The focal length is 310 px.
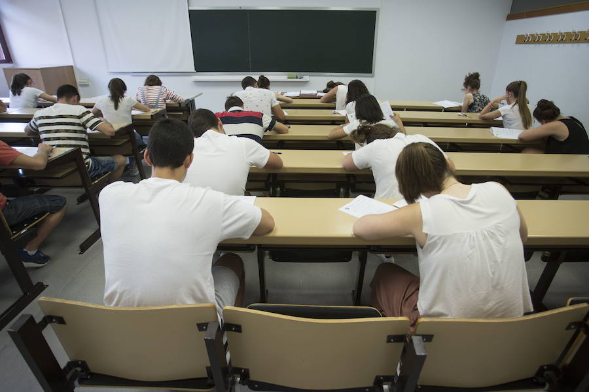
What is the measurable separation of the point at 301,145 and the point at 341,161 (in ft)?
4.43

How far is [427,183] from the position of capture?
114 centimetres

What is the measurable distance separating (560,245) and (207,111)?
6.93ft

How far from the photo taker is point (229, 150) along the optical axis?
6.10ft

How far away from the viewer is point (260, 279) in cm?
173

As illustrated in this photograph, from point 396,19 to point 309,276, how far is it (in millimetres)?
6209

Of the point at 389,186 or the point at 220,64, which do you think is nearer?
the point at 389,186

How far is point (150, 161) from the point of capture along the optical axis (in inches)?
48.4

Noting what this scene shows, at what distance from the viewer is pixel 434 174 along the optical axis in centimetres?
114

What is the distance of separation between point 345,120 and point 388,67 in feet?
12.0

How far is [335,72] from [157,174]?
20.8 feet

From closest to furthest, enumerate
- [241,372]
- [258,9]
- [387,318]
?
[387,318] < [241,372] < [258,9]

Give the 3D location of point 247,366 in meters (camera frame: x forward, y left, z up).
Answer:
(0.98, 0.15, -0.54)

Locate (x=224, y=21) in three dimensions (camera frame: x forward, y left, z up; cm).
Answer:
(638, 145, 359)

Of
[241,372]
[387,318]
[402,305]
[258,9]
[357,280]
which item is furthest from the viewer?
[258,9]

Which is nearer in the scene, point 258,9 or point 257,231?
point 257,231

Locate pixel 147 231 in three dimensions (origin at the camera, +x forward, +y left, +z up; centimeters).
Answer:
(100, 48, -11)

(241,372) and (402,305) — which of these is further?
(402,305)

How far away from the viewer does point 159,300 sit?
1040mm

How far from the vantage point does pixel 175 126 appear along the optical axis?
1.25 metres

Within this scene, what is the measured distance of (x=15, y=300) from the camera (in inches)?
80.2

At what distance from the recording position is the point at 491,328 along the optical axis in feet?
2.75

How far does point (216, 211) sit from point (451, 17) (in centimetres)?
735
